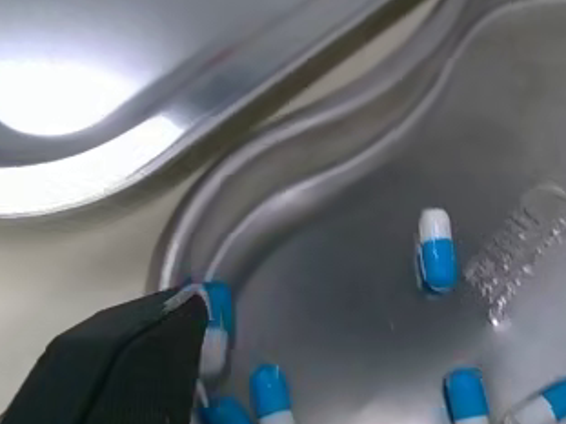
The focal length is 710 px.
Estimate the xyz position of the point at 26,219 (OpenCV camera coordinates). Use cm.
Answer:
(-5.1, 0.2, 15.3)

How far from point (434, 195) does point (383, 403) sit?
5.3 centimetres

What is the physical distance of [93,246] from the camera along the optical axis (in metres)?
0.172

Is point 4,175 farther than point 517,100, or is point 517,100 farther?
point 517,100

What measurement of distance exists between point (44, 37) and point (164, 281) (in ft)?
0.274

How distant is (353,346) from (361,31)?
7.4 centimetres

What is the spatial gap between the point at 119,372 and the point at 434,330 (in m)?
0.104

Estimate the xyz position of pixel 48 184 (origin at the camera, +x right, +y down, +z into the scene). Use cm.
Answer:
(-4.6, -0.5, 15.2)

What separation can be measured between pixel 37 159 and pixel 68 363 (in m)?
0.101

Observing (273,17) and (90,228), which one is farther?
(273,17)

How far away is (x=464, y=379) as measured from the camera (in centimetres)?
15.5

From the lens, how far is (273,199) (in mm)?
169

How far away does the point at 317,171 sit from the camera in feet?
0.563

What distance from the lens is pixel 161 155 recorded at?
154 mm

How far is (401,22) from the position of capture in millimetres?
183

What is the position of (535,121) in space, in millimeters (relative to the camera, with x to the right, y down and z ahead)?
(68, -25, 185)

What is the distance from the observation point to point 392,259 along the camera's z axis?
0.169 metres

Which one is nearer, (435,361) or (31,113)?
(435,361)

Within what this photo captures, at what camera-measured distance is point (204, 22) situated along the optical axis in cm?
19.8

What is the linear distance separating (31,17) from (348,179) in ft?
0.299

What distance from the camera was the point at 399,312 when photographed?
0.538 ft
